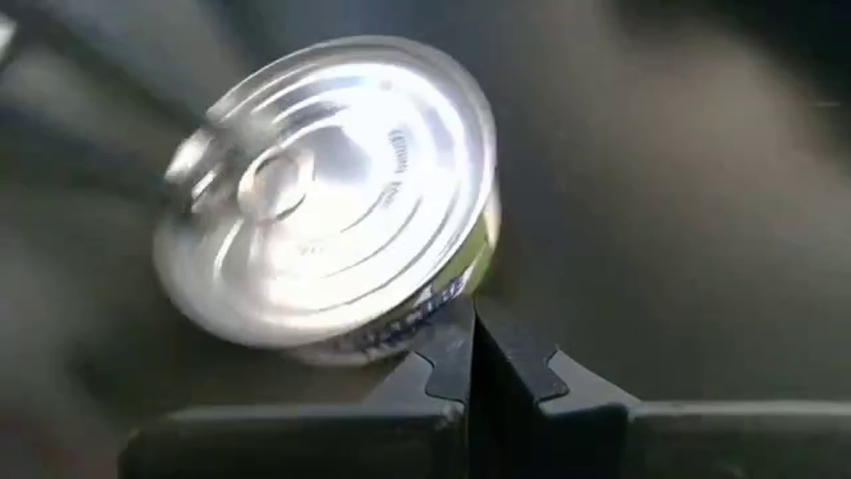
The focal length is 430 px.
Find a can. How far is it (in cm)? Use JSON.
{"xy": [314, 264], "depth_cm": 10.3}
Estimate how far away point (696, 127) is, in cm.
12.6
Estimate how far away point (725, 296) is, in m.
0.105
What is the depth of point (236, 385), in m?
0.123
